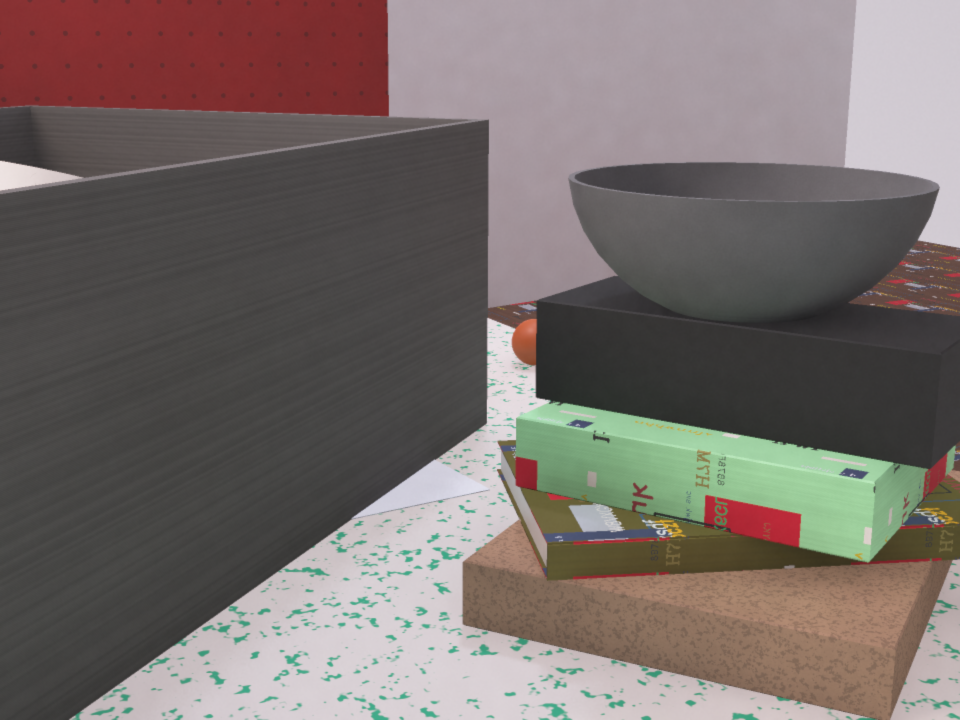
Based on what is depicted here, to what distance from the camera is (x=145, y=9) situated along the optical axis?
1347mm

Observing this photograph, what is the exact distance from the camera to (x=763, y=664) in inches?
22.13

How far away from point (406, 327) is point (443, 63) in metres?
3.577

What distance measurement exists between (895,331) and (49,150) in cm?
70.9

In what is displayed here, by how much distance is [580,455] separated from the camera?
0.643m

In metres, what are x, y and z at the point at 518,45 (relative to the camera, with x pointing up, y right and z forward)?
(1.073, 0.131, 4.441)

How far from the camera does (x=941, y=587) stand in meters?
0.671

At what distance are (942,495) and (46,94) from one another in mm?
1002

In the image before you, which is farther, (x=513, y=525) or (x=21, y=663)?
(x=513, y=525)

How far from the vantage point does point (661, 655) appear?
22.98 inches

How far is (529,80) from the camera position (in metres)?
4.501

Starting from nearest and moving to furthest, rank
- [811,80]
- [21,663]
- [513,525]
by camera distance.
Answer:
[21,663], [513,525], [811,80]

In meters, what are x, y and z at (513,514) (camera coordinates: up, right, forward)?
(-0.092, 0.020, 0.776)

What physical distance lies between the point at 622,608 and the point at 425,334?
29.9cm

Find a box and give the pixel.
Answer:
[759,372]

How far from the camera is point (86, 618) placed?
546mm

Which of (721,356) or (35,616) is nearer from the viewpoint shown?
(35,616)

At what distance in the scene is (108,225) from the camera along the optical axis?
1.754ft
